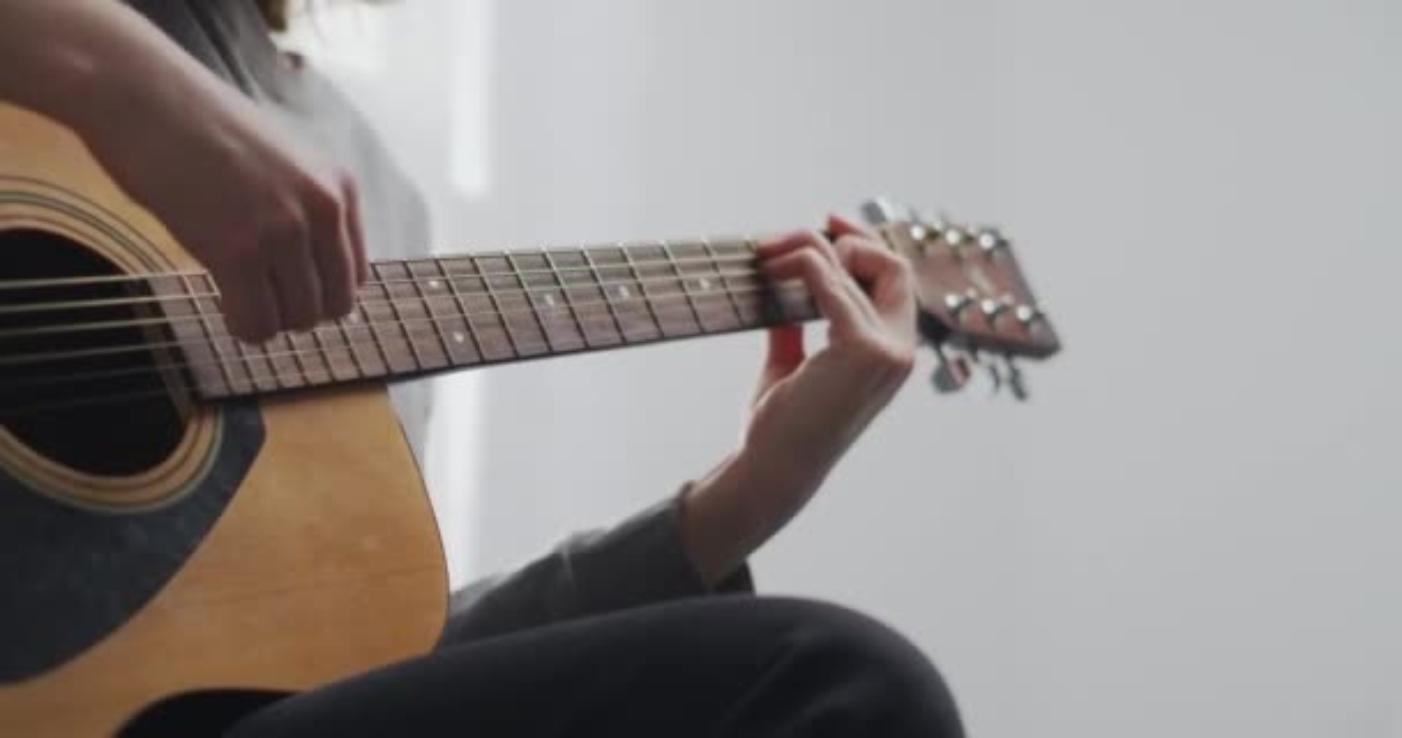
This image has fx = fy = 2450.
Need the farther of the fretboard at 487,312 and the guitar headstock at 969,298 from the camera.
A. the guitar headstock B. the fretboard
A

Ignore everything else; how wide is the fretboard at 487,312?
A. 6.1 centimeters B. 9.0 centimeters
A

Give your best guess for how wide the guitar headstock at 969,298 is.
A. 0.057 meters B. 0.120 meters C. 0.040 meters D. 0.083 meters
D

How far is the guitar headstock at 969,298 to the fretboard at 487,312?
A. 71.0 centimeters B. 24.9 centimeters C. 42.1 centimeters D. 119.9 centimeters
C

